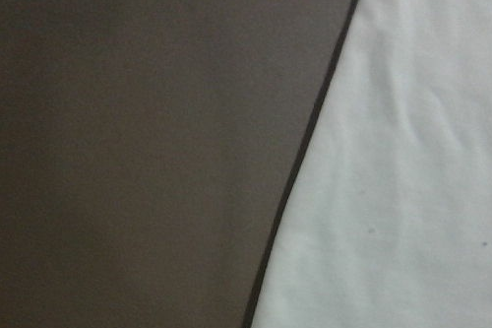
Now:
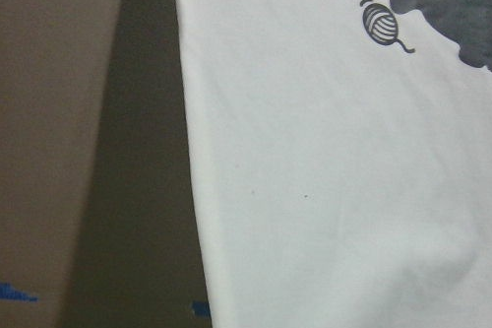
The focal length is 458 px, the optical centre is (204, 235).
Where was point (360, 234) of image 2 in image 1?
out of view
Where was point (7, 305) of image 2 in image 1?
out of view
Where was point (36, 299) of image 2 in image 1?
out of view
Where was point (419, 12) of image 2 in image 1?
out of view
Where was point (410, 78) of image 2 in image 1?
out of view
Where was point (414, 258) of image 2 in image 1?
out of view
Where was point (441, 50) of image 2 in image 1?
out of view
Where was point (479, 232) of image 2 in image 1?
out of view
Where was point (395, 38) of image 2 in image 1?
out of view
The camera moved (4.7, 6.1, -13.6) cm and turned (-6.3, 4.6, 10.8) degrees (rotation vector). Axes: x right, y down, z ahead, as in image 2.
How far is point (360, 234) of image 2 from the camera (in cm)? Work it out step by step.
In image 1: out of view, so can't triangulate
Depth by eye ≈ 28.4 cm
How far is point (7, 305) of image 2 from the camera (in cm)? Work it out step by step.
In image 1: out of view, so can't triangulate
Depth by eye ≈ 28.5 cm
